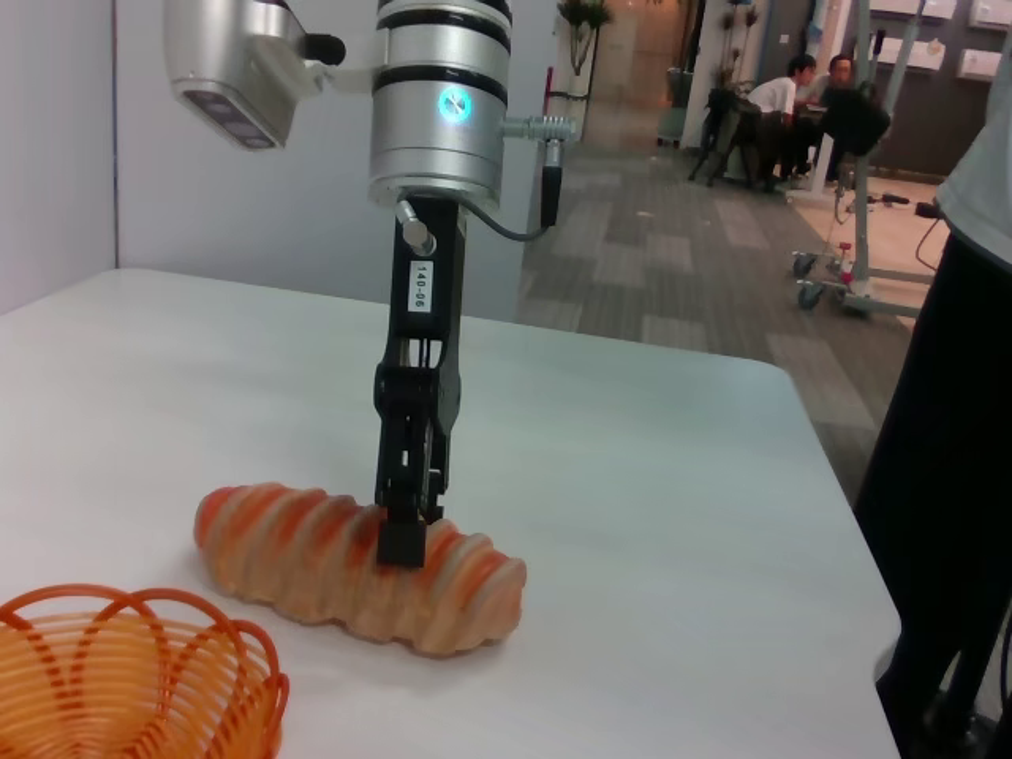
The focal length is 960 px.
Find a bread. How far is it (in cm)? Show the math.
Position in the image: (356, 566)
Edges: (195, 527), (520, 609)
Apparent span = sqrt((520 - 195)**2 + (609 - 527)**2) = 335 px
True span ~ 14.0 cm
Depth = focal length * true span / apparent span = 960 * 14.0 / 335 = 40.1 cm
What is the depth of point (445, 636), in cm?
37.1
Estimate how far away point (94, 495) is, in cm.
46.7
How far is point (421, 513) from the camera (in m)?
0.359
